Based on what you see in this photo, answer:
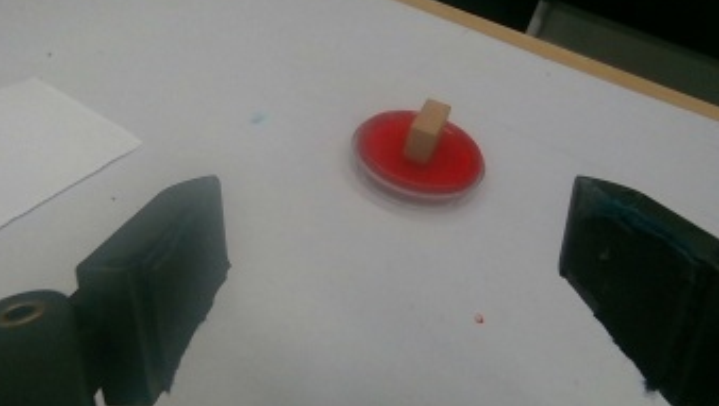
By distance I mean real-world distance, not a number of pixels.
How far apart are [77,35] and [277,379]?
30.3 centimetres

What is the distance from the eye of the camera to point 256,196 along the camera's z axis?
24.5 centimetres

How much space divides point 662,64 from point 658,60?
2.0 centimetres

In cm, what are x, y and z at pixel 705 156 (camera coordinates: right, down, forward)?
(26.9, -3.7, 35.9)

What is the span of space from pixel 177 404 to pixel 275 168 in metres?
0.135

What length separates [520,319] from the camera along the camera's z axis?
0.707 feet

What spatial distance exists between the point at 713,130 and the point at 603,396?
0.319 meters

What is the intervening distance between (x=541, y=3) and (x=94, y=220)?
1.702m

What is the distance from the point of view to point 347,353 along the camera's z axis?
189 mm

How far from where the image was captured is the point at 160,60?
326 millimetres

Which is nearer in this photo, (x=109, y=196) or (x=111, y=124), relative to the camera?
(x=109, y=196)

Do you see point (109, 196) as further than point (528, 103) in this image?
No

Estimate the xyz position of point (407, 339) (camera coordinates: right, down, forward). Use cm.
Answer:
(2.0, 5.8, 19.8)

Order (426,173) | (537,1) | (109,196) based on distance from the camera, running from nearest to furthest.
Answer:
(109,196), (426,173), (537,1)

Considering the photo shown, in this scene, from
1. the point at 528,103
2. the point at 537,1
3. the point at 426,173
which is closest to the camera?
the point at 426,173

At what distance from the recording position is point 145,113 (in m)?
0.279

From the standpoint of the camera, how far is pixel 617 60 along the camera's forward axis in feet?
5.146

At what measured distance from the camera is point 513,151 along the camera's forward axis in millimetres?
316

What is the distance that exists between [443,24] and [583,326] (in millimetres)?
341

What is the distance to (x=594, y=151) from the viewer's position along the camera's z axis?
1.094 ft

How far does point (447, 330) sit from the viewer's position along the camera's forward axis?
0.673ft

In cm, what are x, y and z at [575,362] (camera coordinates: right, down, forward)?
(9.4, 7.0, 20.4)

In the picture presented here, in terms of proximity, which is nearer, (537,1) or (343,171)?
(343,171)
